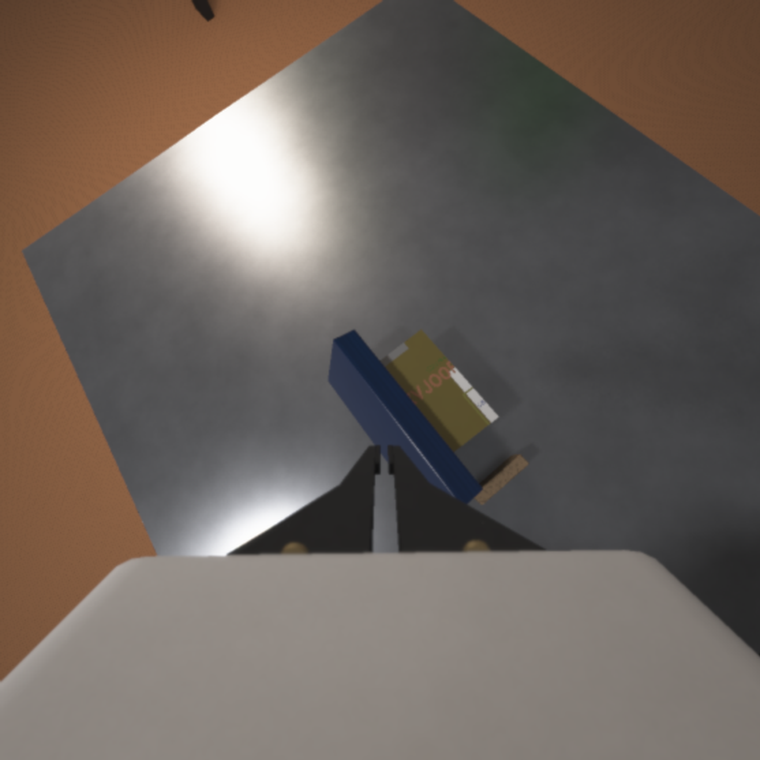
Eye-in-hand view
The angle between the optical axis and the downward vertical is 16 deg.
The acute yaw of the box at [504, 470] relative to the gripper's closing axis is 39 deg.
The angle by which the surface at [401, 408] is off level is 24 deg.
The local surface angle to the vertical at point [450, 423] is 90 deg.
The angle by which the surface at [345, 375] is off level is 66 deg.
